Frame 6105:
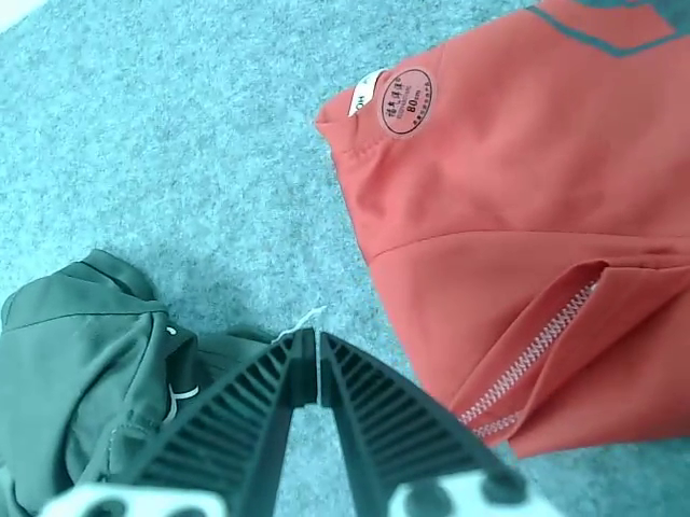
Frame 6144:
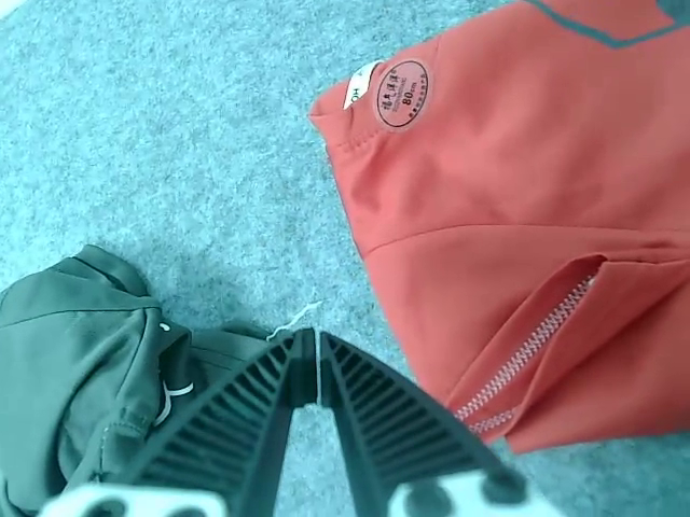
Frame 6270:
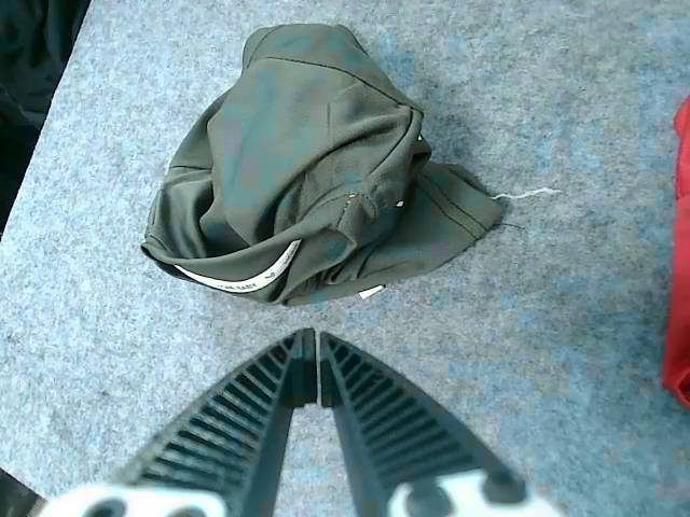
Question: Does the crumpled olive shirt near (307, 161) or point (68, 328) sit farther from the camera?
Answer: point (68, 328)

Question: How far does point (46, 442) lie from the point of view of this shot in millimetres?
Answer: approximately 328 mm

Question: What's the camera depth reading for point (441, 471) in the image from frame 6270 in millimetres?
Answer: approximately 82 mm

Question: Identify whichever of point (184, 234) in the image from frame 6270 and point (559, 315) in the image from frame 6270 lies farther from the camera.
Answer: point (184, 234) in the image from frame 6270

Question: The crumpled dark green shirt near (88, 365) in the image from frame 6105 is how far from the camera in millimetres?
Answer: approximately 204 mm

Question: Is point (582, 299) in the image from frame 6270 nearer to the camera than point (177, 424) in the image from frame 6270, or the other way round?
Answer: point (177, 424) in the image from frame 6270

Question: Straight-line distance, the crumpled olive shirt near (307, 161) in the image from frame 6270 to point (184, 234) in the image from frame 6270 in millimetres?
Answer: approximately 101 mm

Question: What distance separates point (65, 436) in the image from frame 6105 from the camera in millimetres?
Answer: approximately 203 mm

